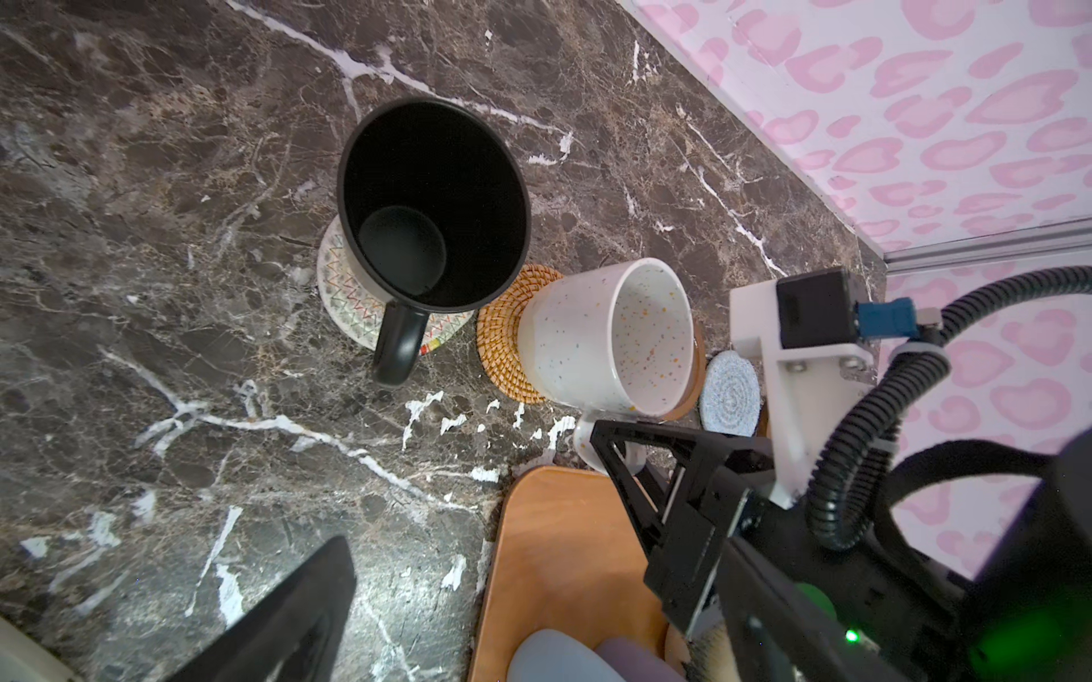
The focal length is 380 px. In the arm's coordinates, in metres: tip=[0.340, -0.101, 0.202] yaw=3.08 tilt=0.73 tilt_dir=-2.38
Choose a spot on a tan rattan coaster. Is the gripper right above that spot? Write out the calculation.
Tan rattan coaster: at (499, 342)
Going straight down, the gripper lands at: (386, 432)
Gap right in the picture ≈ 0.080 m
Gap up in the picture ≈ 0.058 m
Picture right, in the arm's axes = (cos(yaw), sin(yaw)) = (cos(3.08), sin(3.08)) = (-0.998, 0.062)
Picture up, in the arm's axes = (-sin(yaw), cos(yaw)) = (-0.062, -0.998)
Move = gap right × picture right + gap up × picture up = 0.080 × (-0.998, 0.062) + 0.058 × (-0.062, -0.998) = (-0.083, -0.053) m
Goal = tip + move = (0.340, -0.101) + (-0.083, -0.053) = (0.257, -0.154) m
Distance to move = √((-0.083)² + (-0.053)²) = 0.098 m
Lined up (within 0.02 m)? 0.098 ≥ 0.02, so no
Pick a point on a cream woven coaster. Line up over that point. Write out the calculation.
Cream woven coaster: at (343, 295)
Going straight down, the gripper lands at: (386, 432)
Gap right in the picture ≈ -0.028 m
Gap up in the picture ≈ 0.084 m
Picture right, in the arm's axes = (cos(yaw), sin(yaw)) = (cos(3.08), sin(3.08)) = (-0.998, 0.062)
Picture up, in the arm's axes = (-sin(yaw), cos(yaw)) = (-0.062, -0.998)
Move = gap right × picture right + gap up × picture up = -0.028 × (-0.998, 0.062) + 0.084 × (-0.062, -0.998) = (0.023, -0.086) m
Goal = tip + move = (0.340, -0.101) + (0.023, -0.086) = (0.363, -0.187) m
Distance to move = √(0.023² + (-0.086)²) = 0.089 m
Lined up to begin with (within 0.02 m)? 0.089 ≥ 0.02, so no
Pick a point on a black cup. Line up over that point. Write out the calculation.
Black cup: at (432, 200)
Going straight down, the gripper lands at: (386, 432)
Gap right in the picture ≈ 0.018 m
Gap up in the picture ≈ 0.140 m
Picture right, in the arm's axes = (cos(yaw), sin(yaw)) = (cos(3.08), sin(3.08)) = (-0.998, 0.062)
Picture up, in the arm's axes = (-sin(yaw), cos(yaw)) = (-0.062, -0.998)
Move = gap right × picture right + gap up × picture up = 0.018 × (-0.998, 0.062) + 0.140 × (-0.062, -0.998) = (-0.027, -0.139) m
Goal = tip + move = (0.340, -0.101) + (-0.027, -0.139) = (0.313, -0.240) m
Distance to move = √((-0.027)² + (-0.139)²) = 0.142 m
Lined up to begin with (within 0.02 m)? 0.142 ≥ 0.02, so no
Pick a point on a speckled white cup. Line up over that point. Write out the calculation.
Speckled white cup: at (608, 337)
Going straight down, the gripper lands at: (386, 432)
Gap right in the picture ≈ 0.092 m
Gap up in the picture ≈ 0.057 m
Picture right, in the arm's axes = (cos(yaw), sin(yaw)) = (cos(3.08), sin(3.08)) = (-0.998, 0.062)
Picture up, in the arm's axes = (-sin(yaw), cos(yaw)) = (-0.062, -0.998)
Move = gap right × picture right + gap up × picture up = 0.092 × (-0.998, 0.062) + 0.057 × (-0.062, -0.998) = (-0.095, -0.051) m
Goal = tip + move = (0.340, -0.101) + (-0.095, -0.051) = (0.245, -0.152) m
Distance to move = √((-0.095)² + (-0.051)²) = 0.108 m
Lined up to begin with (within 0.02 m)? 0.108 ≥ 0.02, so no
